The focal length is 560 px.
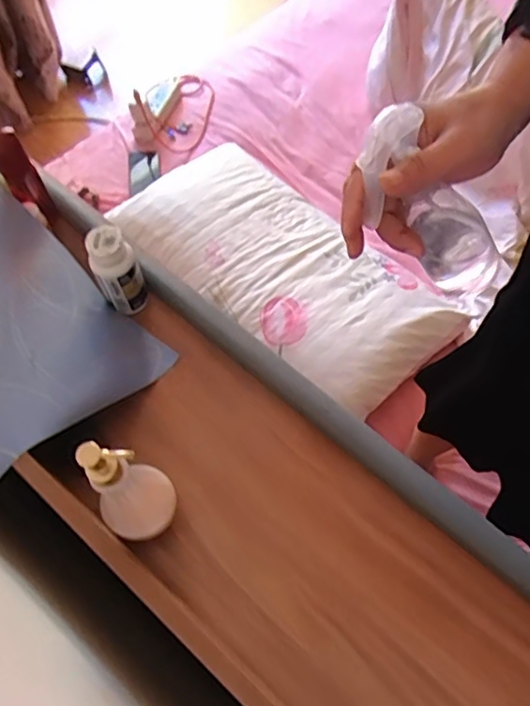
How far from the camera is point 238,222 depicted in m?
1.242

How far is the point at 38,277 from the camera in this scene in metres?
0.658

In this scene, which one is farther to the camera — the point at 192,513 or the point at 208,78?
the point at 208,78

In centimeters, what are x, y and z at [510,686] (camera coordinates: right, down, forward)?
(24.4, 33.1, 51.9)

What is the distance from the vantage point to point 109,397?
0.602m

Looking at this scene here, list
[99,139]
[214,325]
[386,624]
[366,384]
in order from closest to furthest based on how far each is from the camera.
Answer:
1. [386,624]
2. [214,325]
3. [366,384]
4. [99,139]

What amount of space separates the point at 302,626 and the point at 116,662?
188 mm

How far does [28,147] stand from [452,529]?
1.913 metres

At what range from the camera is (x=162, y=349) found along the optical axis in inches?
27.11

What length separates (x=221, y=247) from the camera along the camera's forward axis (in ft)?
3.921

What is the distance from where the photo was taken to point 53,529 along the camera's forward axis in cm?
52.3

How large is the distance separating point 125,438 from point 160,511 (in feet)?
0.351

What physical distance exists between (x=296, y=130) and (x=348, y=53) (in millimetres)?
294

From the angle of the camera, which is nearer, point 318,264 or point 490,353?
point 490,353

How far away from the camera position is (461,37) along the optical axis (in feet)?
4.133

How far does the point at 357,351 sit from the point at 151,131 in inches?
33.74

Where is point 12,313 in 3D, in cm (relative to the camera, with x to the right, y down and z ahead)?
(-27.0, -3.9, 61.4)

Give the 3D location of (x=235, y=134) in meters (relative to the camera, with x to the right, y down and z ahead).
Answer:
(-0.074, -0.549, 1.526)

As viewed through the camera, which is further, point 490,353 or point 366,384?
point 366,384

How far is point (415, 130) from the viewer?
374 millimetres

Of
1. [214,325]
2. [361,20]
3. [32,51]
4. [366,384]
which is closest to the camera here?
[214,325]

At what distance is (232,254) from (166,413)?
608mm

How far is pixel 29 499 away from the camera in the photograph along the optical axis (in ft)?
1.679
